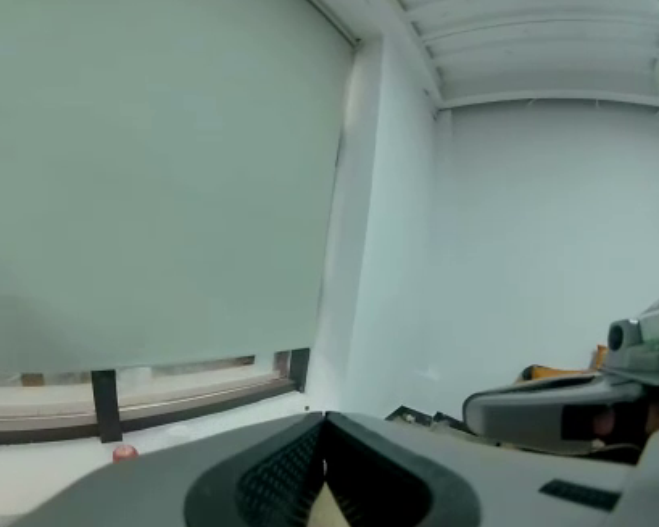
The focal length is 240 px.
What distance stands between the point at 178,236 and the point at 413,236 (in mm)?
1362

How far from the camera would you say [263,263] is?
92.0 centimetres

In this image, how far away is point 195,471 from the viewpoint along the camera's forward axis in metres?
0.050

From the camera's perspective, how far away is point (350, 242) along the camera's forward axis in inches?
45.54

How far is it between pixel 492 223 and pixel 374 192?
1.151m

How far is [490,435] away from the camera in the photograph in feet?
0.369

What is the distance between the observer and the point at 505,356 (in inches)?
57.59

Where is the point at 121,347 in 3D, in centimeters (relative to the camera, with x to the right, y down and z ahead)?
(-58.4, 21.7, 53.1)

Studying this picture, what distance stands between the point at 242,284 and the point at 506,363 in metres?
1.834

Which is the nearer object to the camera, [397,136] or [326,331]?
[326,331]

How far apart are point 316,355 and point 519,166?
2.067 m

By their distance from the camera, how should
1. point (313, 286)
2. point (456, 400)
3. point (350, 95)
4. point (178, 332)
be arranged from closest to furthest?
point (178, 332) < point (313, 286) < point (350, 95) < point (456, 400)

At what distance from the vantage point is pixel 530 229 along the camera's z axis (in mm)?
1521

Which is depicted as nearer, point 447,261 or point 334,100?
point 334,100

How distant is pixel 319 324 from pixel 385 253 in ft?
1.679

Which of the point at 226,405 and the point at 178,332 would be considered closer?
the point at 178,332

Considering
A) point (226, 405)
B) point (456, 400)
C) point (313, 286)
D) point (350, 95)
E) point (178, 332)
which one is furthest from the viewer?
point (456, 400)

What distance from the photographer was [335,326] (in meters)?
1.118

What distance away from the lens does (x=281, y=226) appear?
3.225ft

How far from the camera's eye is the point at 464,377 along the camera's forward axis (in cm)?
158.2

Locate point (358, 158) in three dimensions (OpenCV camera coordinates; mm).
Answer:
(147, -542, 1219)

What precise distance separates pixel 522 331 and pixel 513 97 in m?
1.942

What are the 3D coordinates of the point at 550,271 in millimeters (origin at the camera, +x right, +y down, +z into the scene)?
(1584, 11, 1401)
